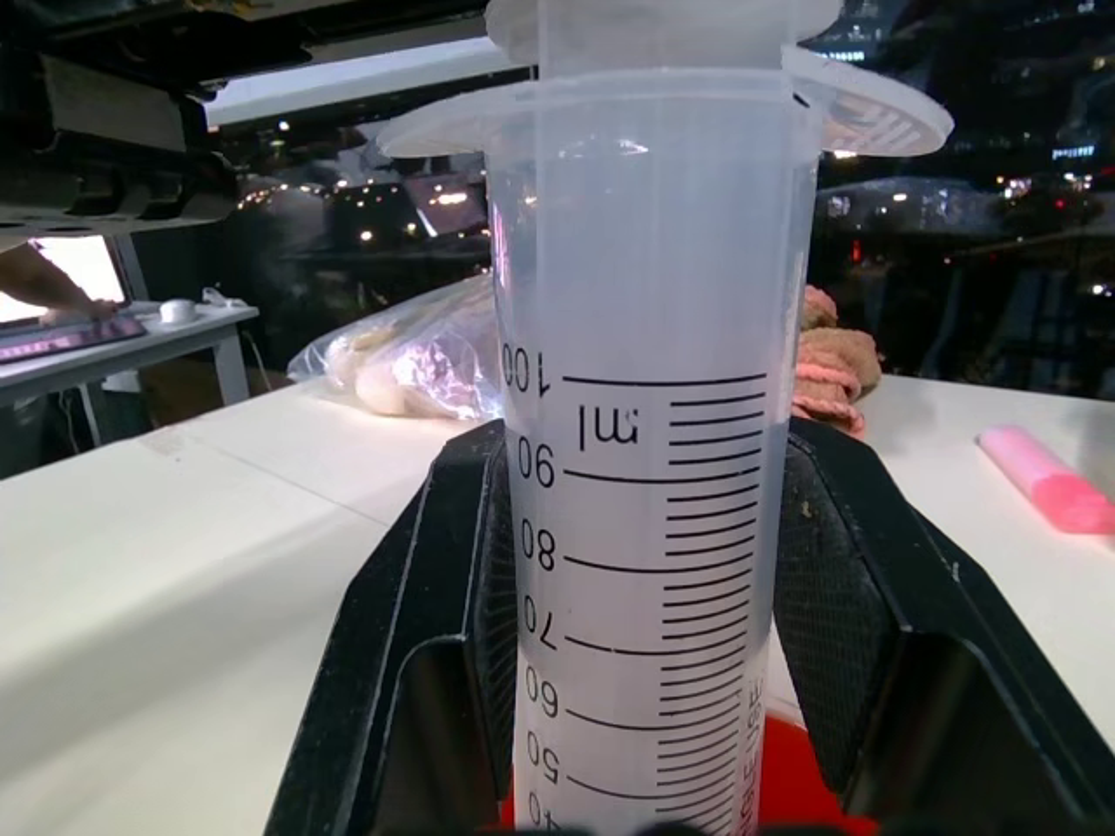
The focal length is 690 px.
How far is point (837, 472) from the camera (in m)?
0.074
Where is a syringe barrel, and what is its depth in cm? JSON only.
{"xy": [652, 192], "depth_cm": 6.5}
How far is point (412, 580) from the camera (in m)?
0.066
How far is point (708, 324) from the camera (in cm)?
6.8
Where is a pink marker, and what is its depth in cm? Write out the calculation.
Position in the image: (1054, 488)
Edges: (1032, 502), (1063, 465)
Size in the image = √((1063 - 1032)² + (502 - 465)²) = 48 px
Real size ≈ 2.7 cm
Distance = focal length · real size / size in the image = 690 · 2.7 / 48 = 38.8 cm
